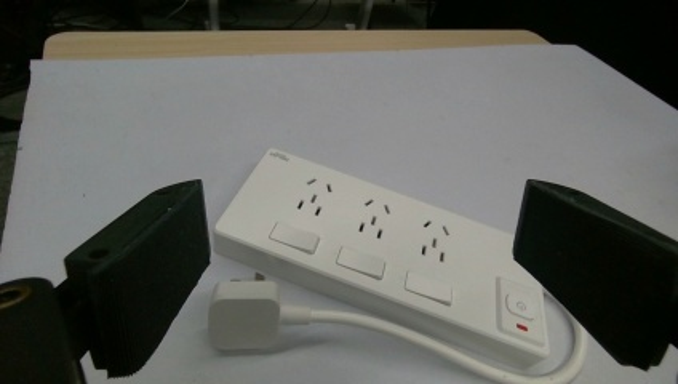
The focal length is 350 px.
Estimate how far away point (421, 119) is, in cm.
36.9
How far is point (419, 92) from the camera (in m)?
0.404
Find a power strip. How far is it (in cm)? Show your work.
Pixel: (418, 264)
Opposite edges: (235, 197), (542, 312)
Span in the image = √((542 - 235)² + (312 - 197)²) = 328 px
Physical span ≈ 21.0 cm
Depth = focal length · physical span / span in the image = 350 · 21.0 / 328 = 22.4 cm
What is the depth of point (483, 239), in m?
0.248
